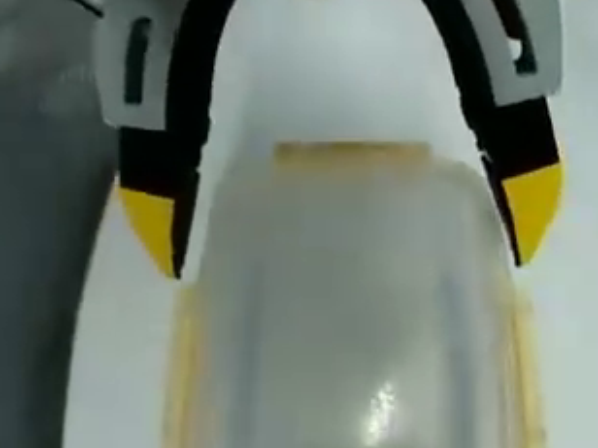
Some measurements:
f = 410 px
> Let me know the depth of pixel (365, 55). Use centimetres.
31.6 centimetres
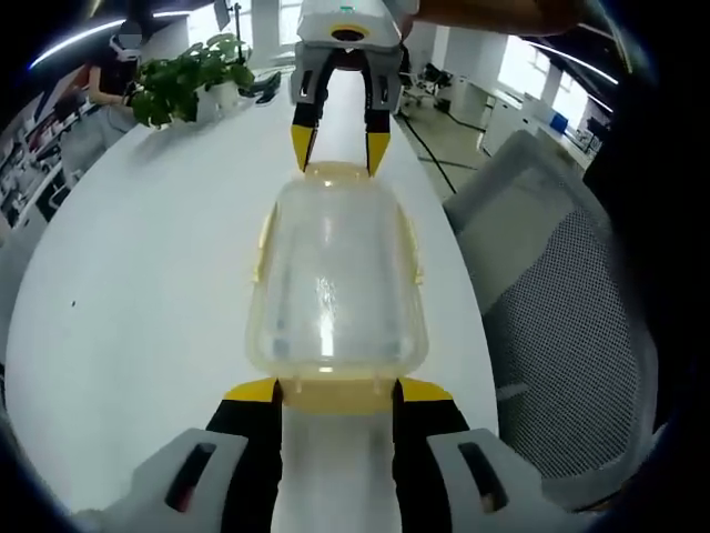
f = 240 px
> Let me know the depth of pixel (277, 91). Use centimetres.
65.2 centimetres
